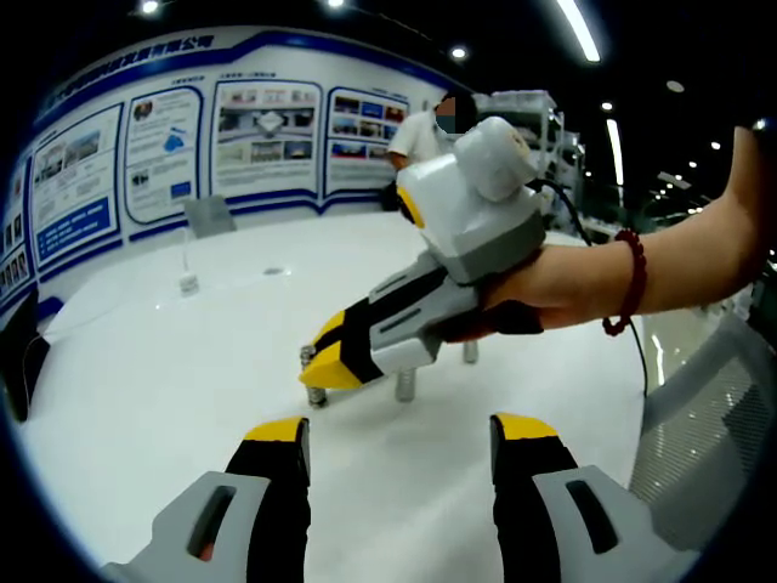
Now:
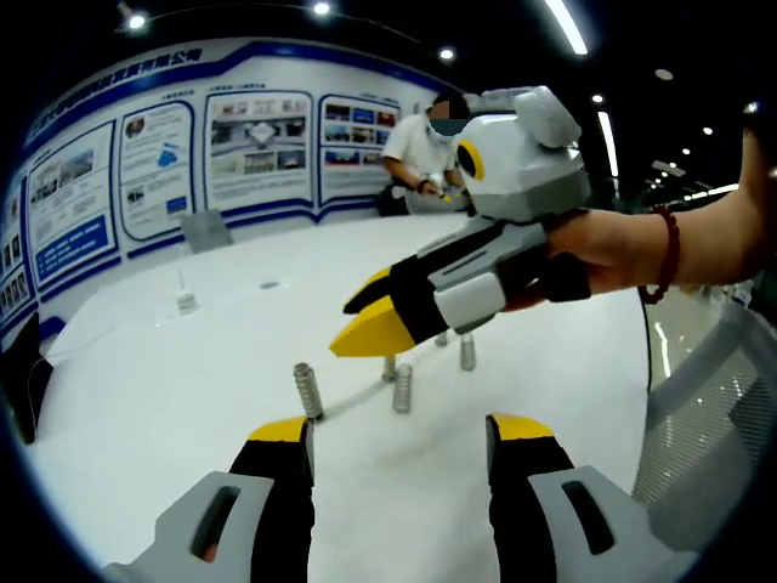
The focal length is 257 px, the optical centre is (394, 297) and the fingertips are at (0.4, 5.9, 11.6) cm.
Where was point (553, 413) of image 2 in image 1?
[552, 410]
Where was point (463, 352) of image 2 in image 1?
[465, 345]
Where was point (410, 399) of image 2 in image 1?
[412, 388]
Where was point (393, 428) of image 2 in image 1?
[394, 415]
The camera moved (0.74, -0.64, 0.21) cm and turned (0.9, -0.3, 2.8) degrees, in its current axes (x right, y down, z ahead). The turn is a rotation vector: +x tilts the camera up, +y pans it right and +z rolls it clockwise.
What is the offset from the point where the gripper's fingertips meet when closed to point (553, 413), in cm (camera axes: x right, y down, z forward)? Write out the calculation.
Match in image 1: (552, 410)
Lens distortion: too large to triangulate
Depth by eye ~ 18.8 cm
Right of the camera ~ 14.7 cm
Down from the camera ~ 10.8 cm
Offset = (right, down, depth) - fingertips = (14.7, 10.8, 18.8) - (0.4, 5.9, 11.6) = (14.3, 4.9, 7.2) cm
Would closing now pinch that exact spot? no
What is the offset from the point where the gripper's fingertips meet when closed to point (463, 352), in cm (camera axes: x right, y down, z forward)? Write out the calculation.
Match in image 1: (465, 345)
Lens distortion: small
Corrected for the turn = (465, 345) rotated by (-0.9, 0.3, -2.8) degrees = (469, 346)
Disparity in x = 469 - 463 = 6 px, too small to triangulate
Depth by eye ~ 27.3 cm
Right of the camera ~ 7.6 cm
Down from the camera ~ 6.1 cm
Offset = (right, down, depth) - fingertips = (7.6, 6.1, 27.3) - (0.4, 5.9, 11.6) = (7.2, 0.2, 15.7) cm
Would closing now pinch that exact spot? no
